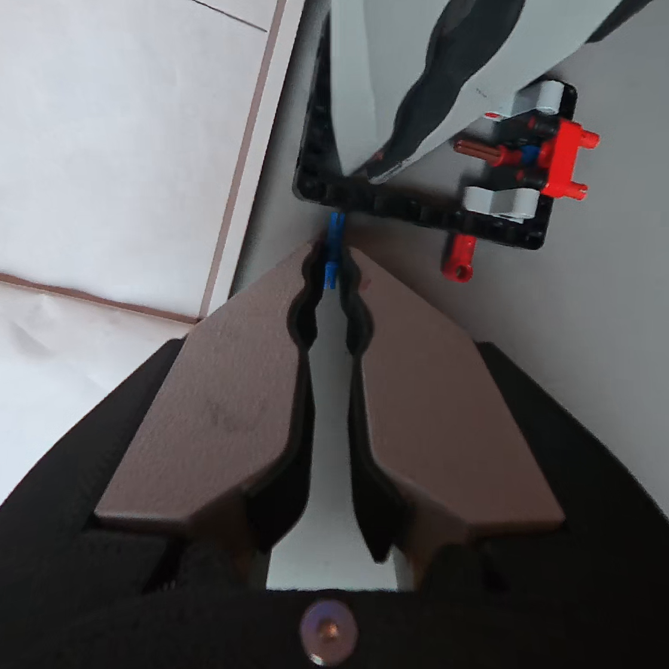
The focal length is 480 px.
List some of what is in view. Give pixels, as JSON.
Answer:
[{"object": "small blue plastic pin", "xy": [333, 244]}]

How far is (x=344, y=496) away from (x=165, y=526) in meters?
0.12

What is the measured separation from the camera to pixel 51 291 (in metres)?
0.13

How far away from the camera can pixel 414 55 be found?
0.10 metres

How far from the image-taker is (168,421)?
0.08 m

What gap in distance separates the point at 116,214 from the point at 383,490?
0.10 meters

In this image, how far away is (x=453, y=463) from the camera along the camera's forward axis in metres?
0.07

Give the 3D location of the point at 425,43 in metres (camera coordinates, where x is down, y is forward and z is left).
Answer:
(-0.063, 0.099, -0.020)

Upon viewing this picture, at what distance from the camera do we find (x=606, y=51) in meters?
0.17

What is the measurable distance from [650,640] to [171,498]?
60 millimetres

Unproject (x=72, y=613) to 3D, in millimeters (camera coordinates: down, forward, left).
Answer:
(31, 58, 30)

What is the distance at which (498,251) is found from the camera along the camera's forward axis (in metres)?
0.17

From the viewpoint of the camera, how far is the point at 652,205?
187 mm

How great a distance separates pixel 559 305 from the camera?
18.4cm
